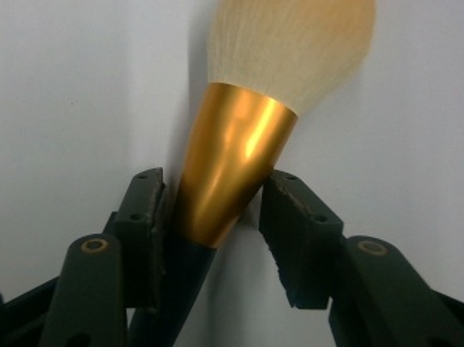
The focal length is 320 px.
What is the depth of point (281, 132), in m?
0.09
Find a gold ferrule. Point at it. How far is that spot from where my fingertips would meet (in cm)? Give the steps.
Where the fingertips would meet: pixel (213, 195), depth: about 11.4 cm
Gold ferrule: pixel (245, 122), depth: about 8.5 cm
Forward = object depth - fingertip depth = 8.5 - 11.4 = -2.9 cm
Right of the fingertips: about 0.6 cm
Down from the fingertips: about -2.1 cm
Total distance = sqrt(forward^2 + right^2 + down^2) = sqrt((-2.9)^2 + 0.6^2 + (-2.1)^2) = 3.6 cm
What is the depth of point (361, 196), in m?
0.12
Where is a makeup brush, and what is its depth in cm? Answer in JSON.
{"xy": [287, 45], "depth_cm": 8.4}
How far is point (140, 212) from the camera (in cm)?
7.5
